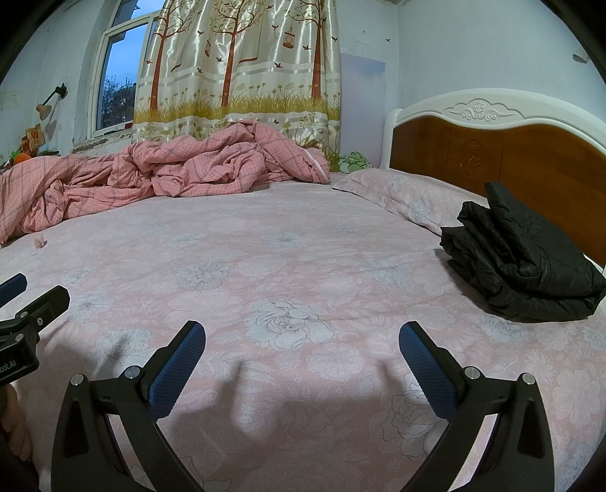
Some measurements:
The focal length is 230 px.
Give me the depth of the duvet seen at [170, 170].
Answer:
The camera is 0.689 metres from the duvet seen at [170, 170].
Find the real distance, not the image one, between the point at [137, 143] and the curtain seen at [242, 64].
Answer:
Approximately 0.758 metres.
